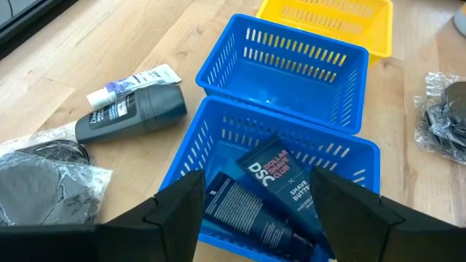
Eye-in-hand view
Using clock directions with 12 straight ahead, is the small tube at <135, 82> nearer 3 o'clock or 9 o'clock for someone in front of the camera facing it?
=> 3 o'clock
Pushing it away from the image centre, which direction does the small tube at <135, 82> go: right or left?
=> Left
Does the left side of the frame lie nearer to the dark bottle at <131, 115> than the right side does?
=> Yes
